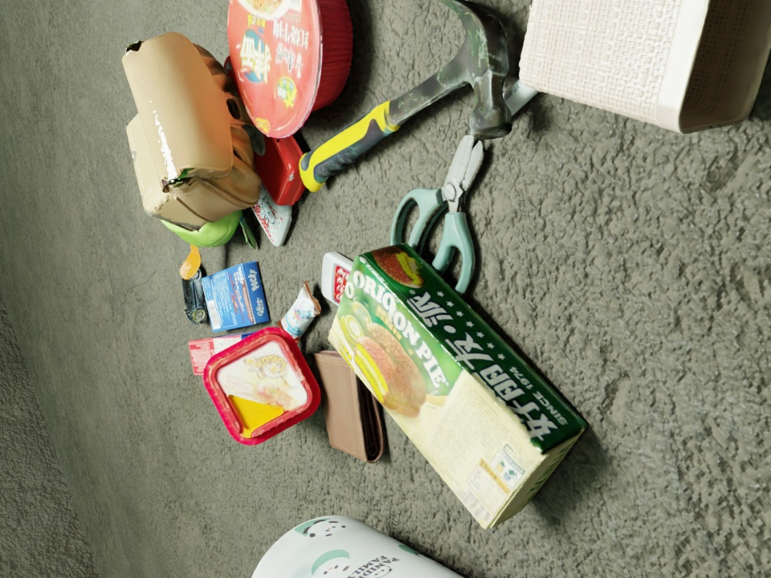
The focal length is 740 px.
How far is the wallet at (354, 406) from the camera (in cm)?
84.2
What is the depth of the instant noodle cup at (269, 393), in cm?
89.6
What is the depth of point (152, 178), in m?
0.887
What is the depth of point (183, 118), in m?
0.771
